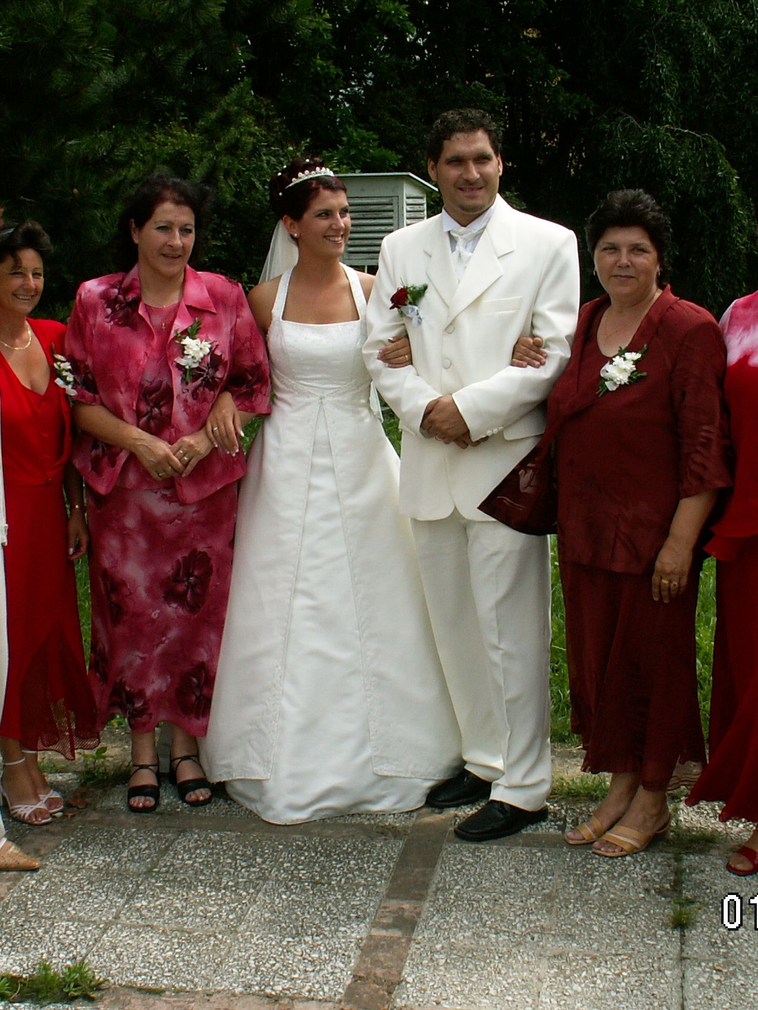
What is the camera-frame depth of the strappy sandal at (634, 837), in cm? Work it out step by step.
Edge pixels: (595, 842), (667, 828)
Actual span across the view: about 18.9 cm
Span in the image = sqrt((667 - 595)^2 + (842 - 828)^2) = 73 px
Focal length: about 1560 px
Distance = focal length * actual span / span in the image = 1560 * 18.9 / 73 = 403.9 cm
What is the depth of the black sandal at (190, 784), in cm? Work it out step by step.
Edge pixels: (178, 756), (202, 806)
Actual span across the view: about 15.7 cm
Span in the image = sqrt((202 - 178)^2 + (806 - 756)^2) = 55 px
Distance = focal length * actual span / span in the image = 1560 * 15.7 / 55 = 445.3 cm
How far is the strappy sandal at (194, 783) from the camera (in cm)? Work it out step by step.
Edge pixels: (178, 755), (202, 806)
Actual span across the view: about 15.8 cm
Span in the image = sqrt((202 - 178)^2 + (806 - 755)^2) = 56 px
Distance = focal length * actual span / span in the image = 1560 * 15.8 / 56 = 440.1 cm
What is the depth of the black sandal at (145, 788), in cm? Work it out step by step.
Edge pixels: (145, 764), (142, 812)
Actual span across the view: about 13.5 cm
Span in the image = sqrt((145 - 142)^2 + (812 - 764)^2) = 48 px
Distance = focal length * actual span / span in the image = 1560 * 13.5 / 48 = 438.8 cm
